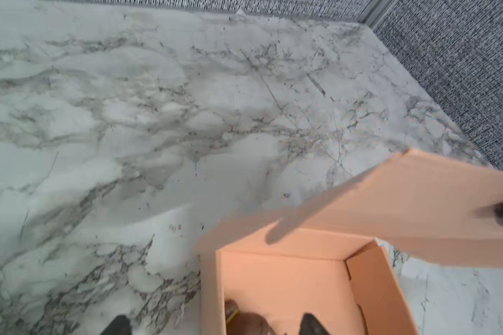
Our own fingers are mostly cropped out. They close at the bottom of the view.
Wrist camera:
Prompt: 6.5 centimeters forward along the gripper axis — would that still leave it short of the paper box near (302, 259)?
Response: Yes.

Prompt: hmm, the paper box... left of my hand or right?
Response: Right.

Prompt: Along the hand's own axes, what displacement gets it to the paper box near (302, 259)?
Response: Right by 8.0 centimeters; down by 8.6 centimeters; forward by 12.1 centimeters.

